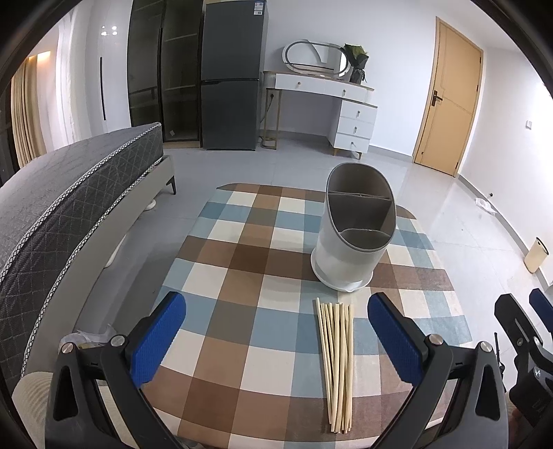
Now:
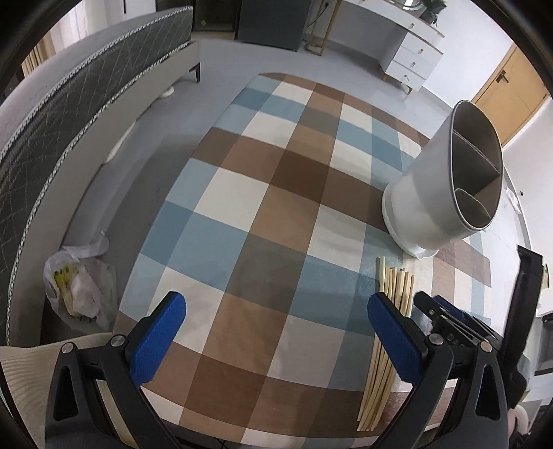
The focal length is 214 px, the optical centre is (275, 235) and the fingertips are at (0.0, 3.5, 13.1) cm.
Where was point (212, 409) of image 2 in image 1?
[202, 418]
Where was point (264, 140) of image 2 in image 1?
[222, 239]
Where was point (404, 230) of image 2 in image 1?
[329, 275]
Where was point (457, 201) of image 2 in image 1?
[346, 238]
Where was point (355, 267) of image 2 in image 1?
[295, 309]
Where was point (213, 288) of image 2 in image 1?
[197, 334]
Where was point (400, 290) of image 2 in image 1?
[337, 317]
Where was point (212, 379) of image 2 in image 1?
[201, 394]
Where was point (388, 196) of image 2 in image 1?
[313, 255]
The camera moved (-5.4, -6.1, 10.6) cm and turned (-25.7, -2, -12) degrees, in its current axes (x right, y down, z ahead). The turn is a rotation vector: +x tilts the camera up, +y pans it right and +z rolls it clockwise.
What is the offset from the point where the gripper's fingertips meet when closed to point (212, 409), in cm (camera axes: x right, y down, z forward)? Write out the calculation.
Match in image 1: (202, 418)
Lens distortion: large, but it has little effect on this depth
With the camera's turn undone = (202, 418) rotated by (25.7, 2, 12) degrees = (204, 278)
Parallax in y = 278 - 409 = -131 px
Pixels from centre = 278 - 235 = 43 px
Depth = (focal length * move down - pixels from centre * move ahead) / parallax = (214 * (-6.1) - 43 * 10.6) / (-131) = (-1305.4 - 455.8) / (-131) = -1761.2 / (-131) = 13.4 cm
Right of the camera: about -5.6 cm
Down from the camera: about 15.2 cm
From the fingertips = (right, down, depth) - fingertips = (-5.6, 15.2, 13.4) - (0.0, 3.5, 13.1) = (-5.6, 11.7, 0.3) cm
Would the fingertips close on that exact spot? no
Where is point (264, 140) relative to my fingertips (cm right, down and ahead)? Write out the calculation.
Match in image 1: (222, 239)
Lens distortion: small
With the camera's turn undone = (222, 239) rotated by (25.7, 2, 12) degrees = (236, 126)
Parallax in x = 236 - 264 = -28 px
Pixels from centre = 236 - 275 = -39 px
Depth = (focal length * move right - pixels from centre * move ahead) / parallax = (214 * (-5.4) - (-39) * 10.6) / (-28) = (-1155.6 - (-413.4)) / (-28) = -742.2 / (-28) = 26.5 cm
Right of the camera: about -1.5 cm
Down from the camera: about -12.8 cm
From the fingertips = (right, down, depth) - fingertips = (-1.5, -12.8, 26.5) - (0.0, 3.5, 13.1) = (-1.5, -16.3, 13.4) cm
Would the fingertips close on that exact spot? no
